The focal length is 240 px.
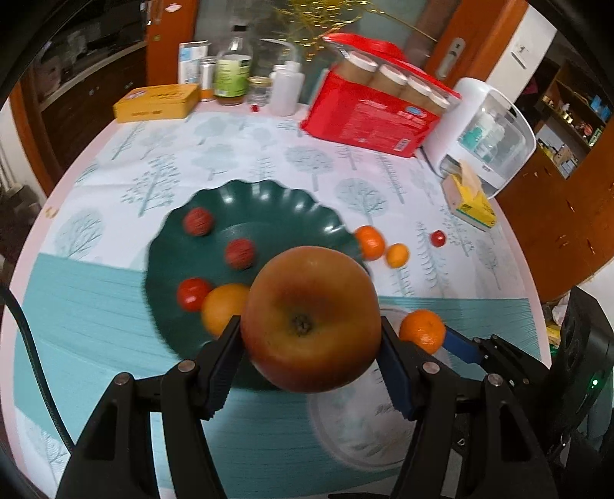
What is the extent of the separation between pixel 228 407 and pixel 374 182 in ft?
1.34

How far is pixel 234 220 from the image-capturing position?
0.27m

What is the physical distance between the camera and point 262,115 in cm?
43.3

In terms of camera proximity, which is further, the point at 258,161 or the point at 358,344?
the point at 258,161

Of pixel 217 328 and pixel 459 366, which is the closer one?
pixel 217 328

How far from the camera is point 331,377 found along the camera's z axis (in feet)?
0.28

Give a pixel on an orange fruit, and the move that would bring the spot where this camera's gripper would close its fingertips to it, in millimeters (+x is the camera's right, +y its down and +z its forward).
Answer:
(223, 307), offset (-65, 2, 46)

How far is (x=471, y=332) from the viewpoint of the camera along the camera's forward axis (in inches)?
11.68

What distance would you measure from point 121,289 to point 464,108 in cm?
69.4

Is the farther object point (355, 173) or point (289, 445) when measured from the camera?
point (355, 173)

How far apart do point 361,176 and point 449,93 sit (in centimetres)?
29.7

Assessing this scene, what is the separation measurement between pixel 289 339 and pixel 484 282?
0.45 m

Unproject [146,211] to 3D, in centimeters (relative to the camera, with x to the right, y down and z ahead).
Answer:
(-20.7, -6.4, 25.2)

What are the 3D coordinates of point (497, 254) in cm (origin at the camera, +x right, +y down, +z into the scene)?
(46.3, -1.5, 43.3)

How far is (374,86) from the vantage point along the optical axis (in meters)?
0.33

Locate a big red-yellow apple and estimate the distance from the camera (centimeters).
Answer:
[312, 321], 9.0 centimeters

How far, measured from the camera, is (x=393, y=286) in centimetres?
29.8

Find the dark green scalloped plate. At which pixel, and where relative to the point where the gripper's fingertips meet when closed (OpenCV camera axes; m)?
[269, 200], offset (-0.046, -0.111, 0.159)

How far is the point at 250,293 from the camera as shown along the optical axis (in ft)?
0.33

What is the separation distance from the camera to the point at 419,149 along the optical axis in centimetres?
56.9
